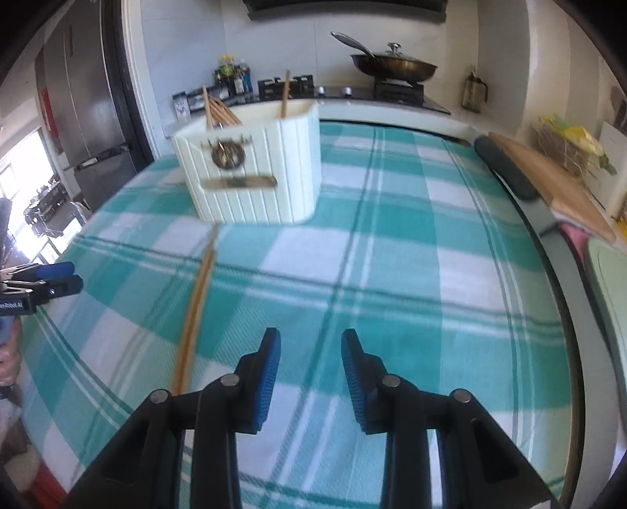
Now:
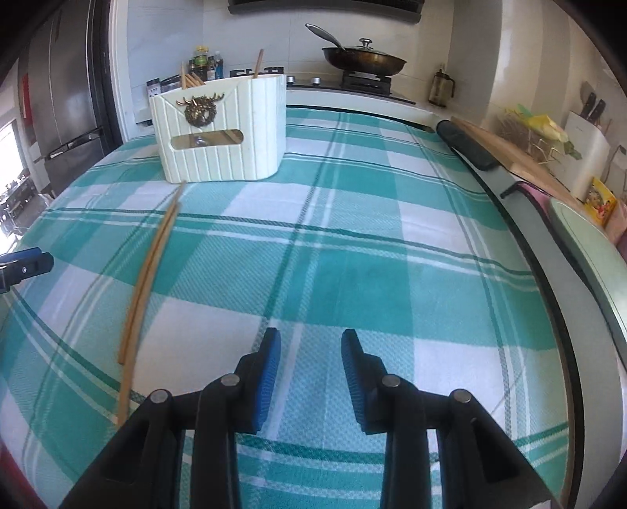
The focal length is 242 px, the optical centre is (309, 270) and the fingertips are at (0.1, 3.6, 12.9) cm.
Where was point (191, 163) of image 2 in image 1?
[224, 205]
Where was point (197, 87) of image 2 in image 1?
[223, 125]
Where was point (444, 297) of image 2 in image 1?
[473, 362]
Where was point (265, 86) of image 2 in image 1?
[296, 128]
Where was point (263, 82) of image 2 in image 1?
[293, 124]
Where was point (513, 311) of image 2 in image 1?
[535, 373]
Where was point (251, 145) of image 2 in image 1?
[286, 190]
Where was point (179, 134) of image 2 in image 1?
[208, 177]
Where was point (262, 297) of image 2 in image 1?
[302, 367]
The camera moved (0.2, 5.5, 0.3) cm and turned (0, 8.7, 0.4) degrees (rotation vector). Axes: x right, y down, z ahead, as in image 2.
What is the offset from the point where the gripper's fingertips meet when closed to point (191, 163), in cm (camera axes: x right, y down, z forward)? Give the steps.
In image 1: (224, 205)
Lens distortion: too large to triangulate
Estimated depth ≈ 25.1 cm
Right of the camera ≈ -14.5 cm
Down from the camera ≈ -13.3 cm
Offset = (right, down, depth) - fingertips = (-14.5, -13.3, 25.1) - (0.1, 3.6, 12.9) = (-14.6, -16.9, 12.2) cm
Between the fingers? no
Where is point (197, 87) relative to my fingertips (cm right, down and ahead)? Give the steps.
In image 1: (223, 125)
Lens distortion: too large to triangulate
Estimated depth ≈ 17.8 cm
Right of the camera ≈ -11.8 cm
Down from the camera ≈ -19.3 cm
Offset = (right, down, depth) - fingertips = (-11.8, -19.3, 17.8) - (0.1, 3.6, 12.9) = (-11.9, -22.9, 4.9) cm
Between the fingers? no
